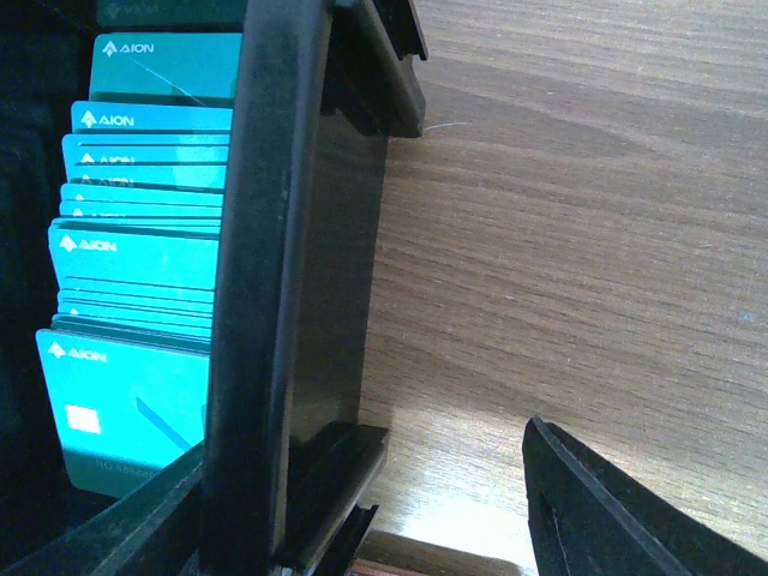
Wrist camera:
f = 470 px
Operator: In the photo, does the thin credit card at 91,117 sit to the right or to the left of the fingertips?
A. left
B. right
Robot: A. left
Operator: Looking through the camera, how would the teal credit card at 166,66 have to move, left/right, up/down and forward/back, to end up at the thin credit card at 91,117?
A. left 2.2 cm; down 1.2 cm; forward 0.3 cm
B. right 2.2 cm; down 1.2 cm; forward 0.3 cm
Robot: A. left 2.2 cm; down 1.2 cm; forward 0.3 cm
